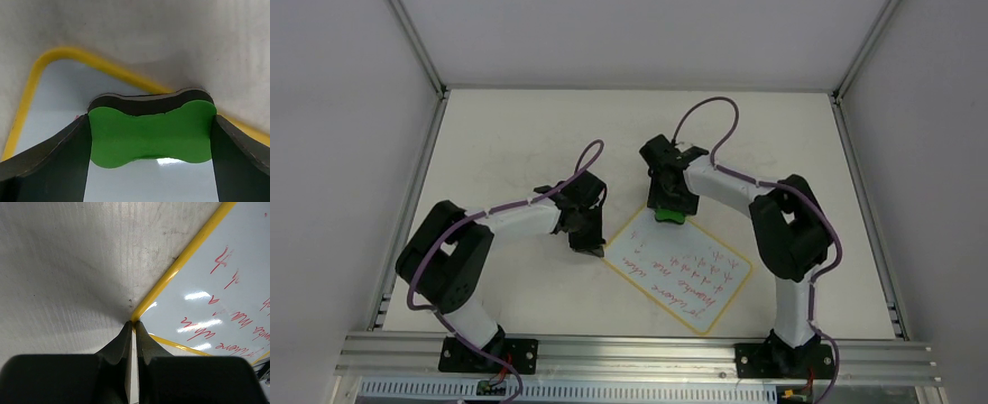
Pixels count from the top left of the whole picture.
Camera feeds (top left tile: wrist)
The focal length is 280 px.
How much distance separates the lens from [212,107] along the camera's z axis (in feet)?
0.464

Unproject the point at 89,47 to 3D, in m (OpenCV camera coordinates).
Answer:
(-0.023, -0.028, 0.151)

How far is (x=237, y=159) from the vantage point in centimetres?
9.9

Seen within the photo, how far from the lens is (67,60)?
155 millimetres

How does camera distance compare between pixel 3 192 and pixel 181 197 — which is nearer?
pixel 3 192

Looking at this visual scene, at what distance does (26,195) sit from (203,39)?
0.111 metres

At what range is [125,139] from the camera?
0.503 feet

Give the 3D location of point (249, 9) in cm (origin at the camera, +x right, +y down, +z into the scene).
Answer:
(5.8, -4.6, 13.6)

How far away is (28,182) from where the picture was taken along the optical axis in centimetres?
7.6

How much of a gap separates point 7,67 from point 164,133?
93 millimetres

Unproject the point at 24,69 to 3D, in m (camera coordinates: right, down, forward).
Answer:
(-0.060, -0.018, 0.159)

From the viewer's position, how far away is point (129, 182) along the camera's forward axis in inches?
7.59

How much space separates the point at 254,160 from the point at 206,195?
123mm

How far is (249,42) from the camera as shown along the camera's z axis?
5.68 inches

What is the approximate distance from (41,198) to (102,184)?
0.372 ft

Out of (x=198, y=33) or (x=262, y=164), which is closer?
(x=262, y=164)

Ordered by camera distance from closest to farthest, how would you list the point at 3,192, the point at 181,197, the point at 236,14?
the point at 3,192, the point at 236,14, the point at 181,197

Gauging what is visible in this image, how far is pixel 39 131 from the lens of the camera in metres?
0.176

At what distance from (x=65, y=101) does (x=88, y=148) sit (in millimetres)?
40

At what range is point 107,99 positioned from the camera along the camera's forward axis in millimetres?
154

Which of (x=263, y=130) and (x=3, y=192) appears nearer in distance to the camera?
(x=3, y=192)

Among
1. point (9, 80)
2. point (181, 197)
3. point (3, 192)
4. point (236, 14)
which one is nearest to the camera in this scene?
point (3, 192)

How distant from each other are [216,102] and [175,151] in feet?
0.125
